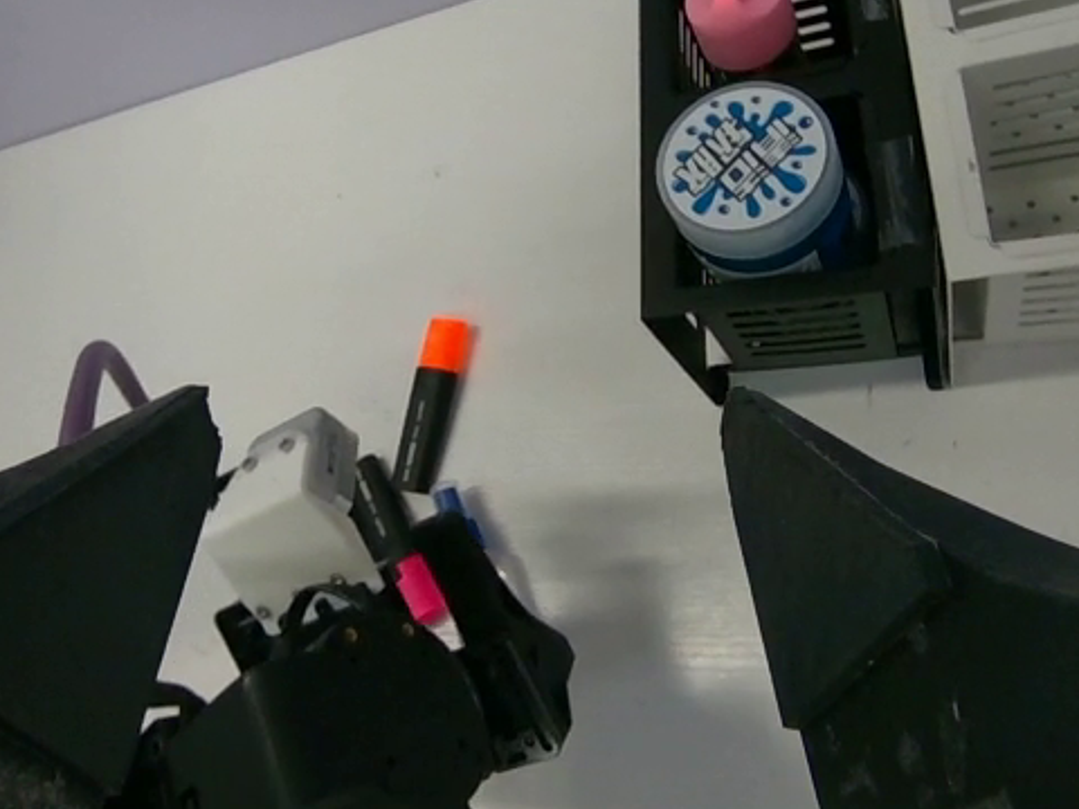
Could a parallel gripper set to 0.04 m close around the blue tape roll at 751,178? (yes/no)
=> no
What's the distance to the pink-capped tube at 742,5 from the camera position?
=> Roughly 35.5 cm.
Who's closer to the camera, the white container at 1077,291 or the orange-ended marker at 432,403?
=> The closer one is the white container.
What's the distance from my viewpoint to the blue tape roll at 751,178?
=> Depth: 30.9 cm.
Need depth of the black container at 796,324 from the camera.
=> 36.9 cm, roughly.
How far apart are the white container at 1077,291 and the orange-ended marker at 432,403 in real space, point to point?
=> Close to 32.6 cm.
